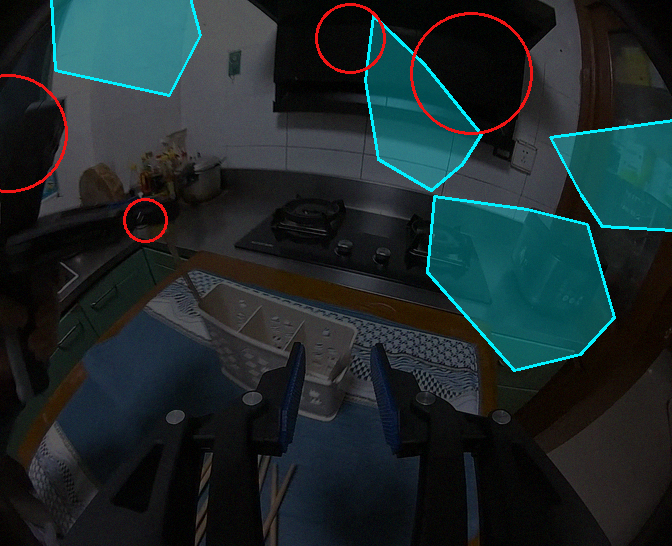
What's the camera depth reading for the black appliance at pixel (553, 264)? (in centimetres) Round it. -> 49
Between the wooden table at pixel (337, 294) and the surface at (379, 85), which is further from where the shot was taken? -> surface at (379, 85)
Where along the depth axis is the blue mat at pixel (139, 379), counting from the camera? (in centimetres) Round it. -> 32
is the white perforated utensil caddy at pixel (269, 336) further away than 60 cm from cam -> No
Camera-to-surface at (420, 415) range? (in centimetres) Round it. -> 7
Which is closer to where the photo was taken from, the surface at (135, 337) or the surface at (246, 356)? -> surface at (246, 356)
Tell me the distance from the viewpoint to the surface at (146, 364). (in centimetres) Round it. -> 35
